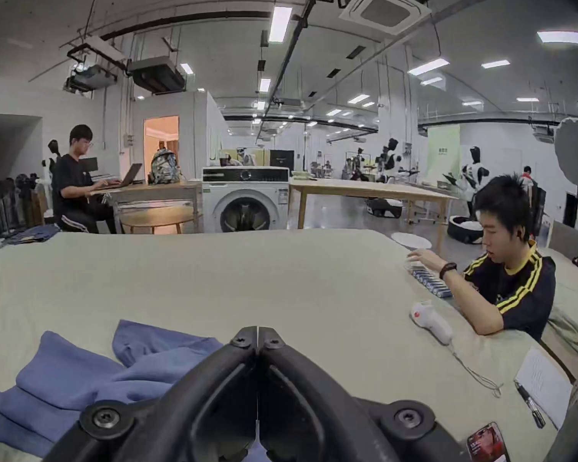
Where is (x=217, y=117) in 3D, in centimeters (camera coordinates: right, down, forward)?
(-242.3, -402.9, 676.0)

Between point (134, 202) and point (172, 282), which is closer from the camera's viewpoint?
point (172, 282)

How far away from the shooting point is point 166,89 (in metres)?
4.563

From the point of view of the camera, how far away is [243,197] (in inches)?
55.97

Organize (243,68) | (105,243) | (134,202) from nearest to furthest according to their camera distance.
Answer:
(105,243), (134,202), (243,68)

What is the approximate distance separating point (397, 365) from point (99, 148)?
700.2 centimetres

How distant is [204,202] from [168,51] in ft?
24.547

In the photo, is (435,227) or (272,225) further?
(435,227)

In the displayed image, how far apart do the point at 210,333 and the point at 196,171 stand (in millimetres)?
6242

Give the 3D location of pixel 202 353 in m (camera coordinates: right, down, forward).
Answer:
(-0.134, 0.201, 0.299)

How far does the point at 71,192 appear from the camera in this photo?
3.442 feet

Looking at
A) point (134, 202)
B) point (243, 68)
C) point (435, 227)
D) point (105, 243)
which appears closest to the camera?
point (105, 243)

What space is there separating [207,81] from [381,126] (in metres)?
6.483

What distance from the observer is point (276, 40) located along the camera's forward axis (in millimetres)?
3208

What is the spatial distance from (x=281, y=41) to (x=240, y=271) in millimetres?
4662

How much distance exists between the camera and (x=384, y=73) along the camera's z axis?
5.227 metres

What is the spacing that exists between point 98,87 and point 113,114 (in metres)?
1.038

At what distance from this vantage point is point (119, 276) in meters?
0.499

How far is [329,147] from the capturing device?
7922 mm

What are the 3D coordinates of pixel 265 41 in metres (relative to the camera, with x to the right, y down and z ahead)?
(-0.497, -6.103, 5.283)

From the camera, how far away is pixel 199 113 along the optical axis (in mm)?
5303

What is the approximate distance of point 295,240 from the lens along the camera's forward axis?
904 millimetres

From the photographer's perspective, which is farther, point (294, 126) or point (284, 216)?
point (294, 126)
